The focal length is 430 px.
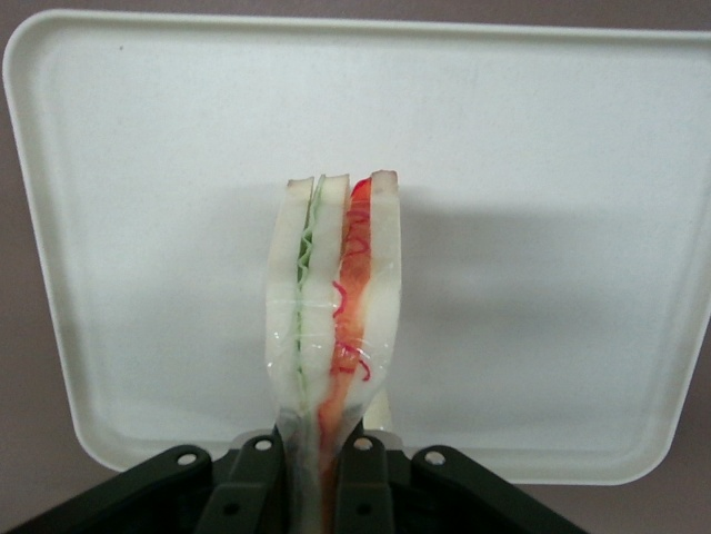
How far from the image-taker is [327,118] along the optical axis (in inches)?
8.82

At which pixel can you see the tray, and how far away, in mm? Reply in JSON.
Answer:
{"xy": [533, 224], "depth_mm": 240}

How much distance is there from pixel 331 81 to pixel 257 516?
0.650 feet

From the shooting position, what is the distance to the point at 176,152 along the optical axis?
0.753ft

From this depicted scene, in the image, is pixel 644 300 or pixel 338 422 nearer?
pixel 338 422

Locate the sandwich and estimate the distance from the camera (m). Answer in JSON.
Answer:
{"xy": [331, 299], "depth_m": 0.143}

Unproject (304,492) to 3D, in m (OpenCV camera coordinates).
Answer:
(-0.016, 0.064, 0.126)

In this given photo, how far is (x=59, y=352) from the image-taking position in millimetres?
259

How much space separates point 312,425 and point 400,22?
0.188 m

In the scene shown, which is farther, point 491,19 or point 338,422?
point 491,19

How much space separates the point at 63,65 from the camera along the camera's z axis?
21.6 centimetres

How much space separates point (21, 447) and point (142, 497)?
27.0 cm

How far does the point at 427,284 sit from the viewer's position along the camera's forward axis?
0.251 metres

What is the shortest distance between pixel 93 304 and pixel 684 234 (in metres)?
0.345

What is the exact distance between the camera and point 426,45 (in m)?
0.214

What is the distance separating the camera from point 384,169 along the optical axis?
0.232 meters

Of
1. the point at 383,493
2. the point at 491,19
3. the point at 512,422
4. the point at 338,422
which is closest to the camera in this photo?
the point at 383,493

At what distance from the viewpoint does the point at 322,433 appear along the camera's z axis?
13.2 centimetres

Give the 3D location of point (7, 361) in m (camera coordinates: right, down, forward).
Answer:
(-0.220, 0.055, 0.268)
